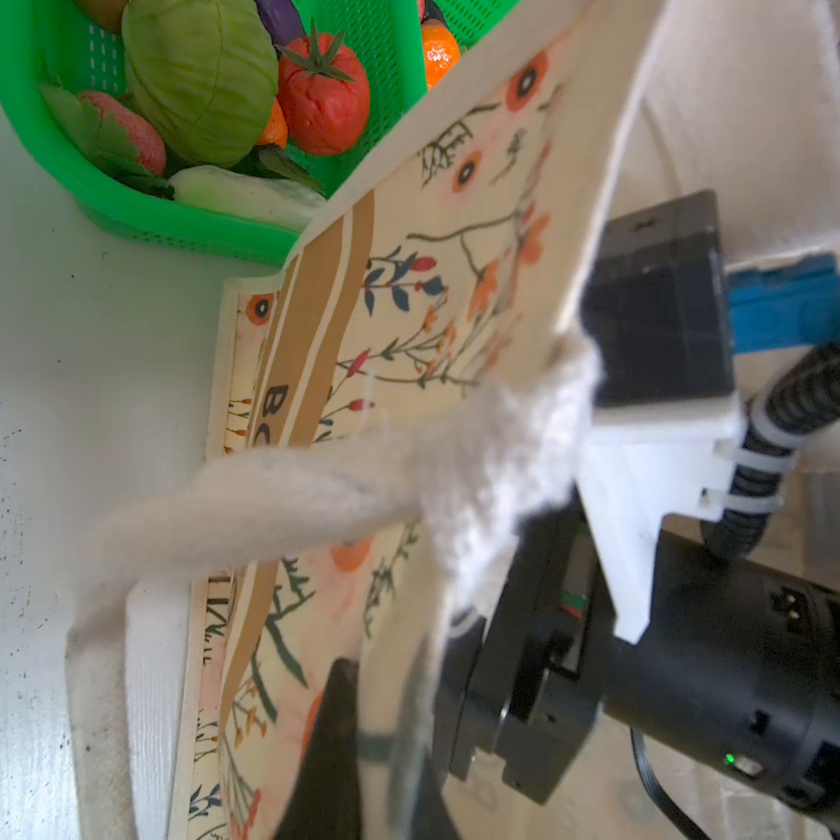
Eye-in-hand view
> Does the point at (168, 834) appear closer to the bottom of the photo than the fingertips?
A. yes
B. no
A
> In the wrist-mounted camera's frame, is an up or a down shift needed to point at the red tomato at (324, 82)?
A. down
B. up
B
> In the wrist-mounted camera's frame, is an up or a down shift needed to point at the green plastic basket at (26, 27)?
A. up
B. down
A
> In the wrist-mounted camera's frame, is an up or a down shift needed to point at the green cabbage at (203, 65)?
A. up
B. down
A
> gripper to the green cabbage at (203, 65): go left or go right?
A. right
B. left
B
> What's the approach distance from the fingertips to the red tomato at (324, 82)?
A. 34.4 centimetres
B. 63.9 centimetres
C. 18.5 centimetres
A
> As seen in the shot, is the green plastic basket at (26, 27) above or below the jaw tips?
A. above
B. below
A
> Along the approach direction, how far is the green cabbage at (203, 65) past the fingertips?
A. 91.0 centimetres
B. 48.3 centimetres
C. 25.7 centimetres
C
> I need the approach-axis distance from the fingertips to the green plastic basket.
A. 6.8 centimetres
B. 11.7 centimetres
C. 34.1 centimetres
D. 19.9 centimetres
D
